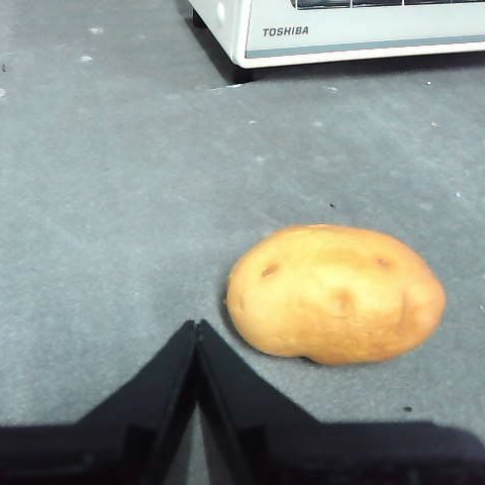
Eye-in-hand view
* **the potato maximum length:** 4in
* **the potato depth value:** 7in
